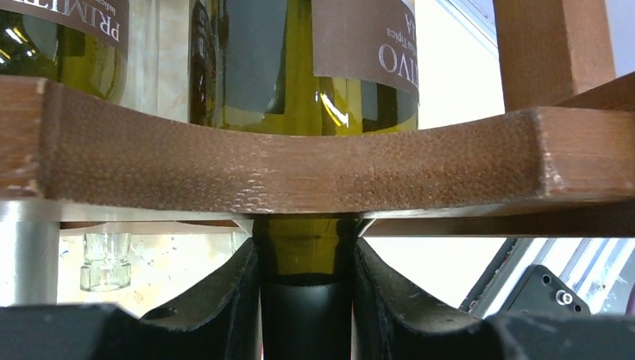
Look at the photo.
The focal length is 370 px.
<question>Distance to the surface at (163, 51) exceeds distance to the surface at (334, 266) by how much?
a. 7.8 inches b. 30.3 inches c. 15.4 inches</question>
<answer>a</answer>
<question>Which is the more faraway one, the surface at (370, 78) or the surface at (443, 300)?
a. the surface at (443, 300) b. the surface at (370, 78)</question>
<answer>b</answer>
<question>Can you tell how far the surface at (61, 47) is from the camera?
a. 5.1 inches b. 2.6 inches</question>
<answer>a</answer>
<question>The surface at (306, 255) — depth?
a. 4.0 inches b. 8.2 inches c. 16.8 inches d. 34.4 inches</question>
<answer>a</answer>
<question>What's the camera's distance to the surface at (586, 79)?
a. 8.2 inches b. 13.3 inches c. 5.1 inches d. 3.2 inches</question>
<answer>d</answer>
